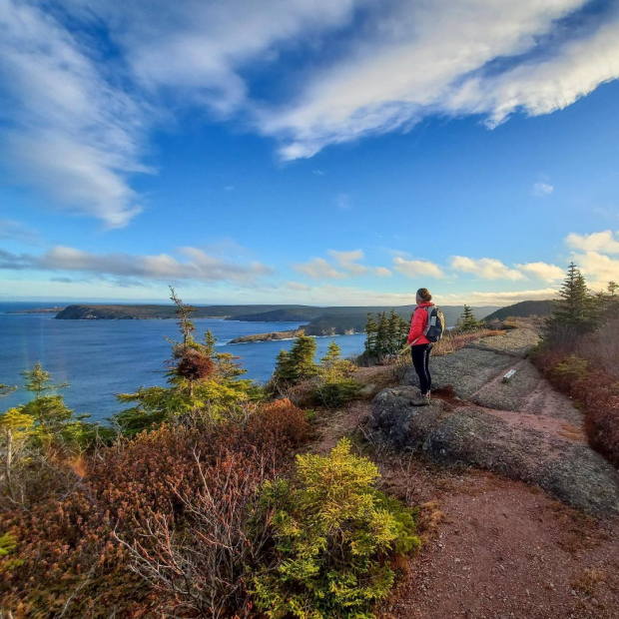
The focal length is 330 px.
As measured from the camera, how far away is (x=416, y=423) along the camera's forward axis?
6281 millimetres

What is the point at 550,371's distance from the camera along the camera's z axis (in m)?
10.2

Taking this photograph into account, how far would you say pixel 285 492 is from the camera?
3650mm

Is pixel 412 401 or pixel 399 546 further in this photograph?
pixel 412 401

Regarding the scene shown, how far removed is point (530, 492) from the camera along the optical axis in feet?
14.8

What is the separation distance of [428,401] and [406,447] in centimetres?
122

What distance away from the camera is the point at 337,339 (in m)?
69.7

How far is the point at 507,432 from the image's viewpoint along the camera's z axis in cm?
584

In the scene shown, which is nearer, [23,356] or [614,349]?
[614,349]

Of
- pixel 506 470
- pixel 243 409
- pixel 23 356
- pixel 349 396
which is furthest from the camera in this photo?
pixel 23 356

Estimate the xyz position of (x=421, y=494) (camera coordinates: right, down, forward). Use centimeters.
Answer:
(159, 262, 461)

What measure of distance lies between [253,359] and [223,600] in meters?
40.5

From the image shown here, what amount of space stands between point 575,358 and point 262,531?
10036mm

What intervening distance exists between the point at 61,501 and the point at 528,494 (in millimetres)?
6220

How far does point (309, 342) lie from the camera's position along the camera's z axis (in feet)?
44.3

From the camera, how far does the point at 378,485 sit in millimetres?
4473

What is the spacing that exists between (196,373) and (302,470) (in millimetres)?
3825

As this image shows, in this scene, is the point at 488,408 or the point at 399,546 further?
the point at 488,408

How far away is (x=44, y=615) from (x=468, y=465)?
5445 mm

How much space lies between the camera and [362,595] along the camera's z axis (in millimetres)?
2768

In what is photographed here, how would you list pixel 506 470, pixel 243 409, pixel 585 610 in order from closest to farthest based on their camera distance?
pixel 585 610, pixel 506 470, pixel 243 409

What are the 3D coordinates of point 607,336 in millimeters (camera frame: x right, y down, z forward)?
(10339, 953, 11289)

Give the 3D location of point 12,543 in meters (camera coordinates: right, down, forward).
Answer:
(-2.96, 2.33, 3.24)
